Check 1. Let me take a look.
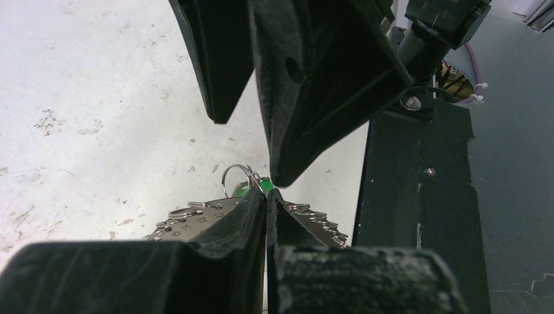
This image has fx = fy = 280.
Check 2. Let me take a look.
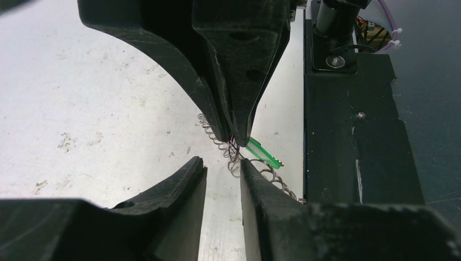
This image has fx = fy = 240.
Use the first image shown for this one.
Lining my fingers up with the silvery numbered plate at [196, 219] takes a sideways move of 4.0 cm left.
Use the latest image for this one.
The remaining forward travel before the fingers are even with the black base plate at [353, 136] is 12.0 cm.
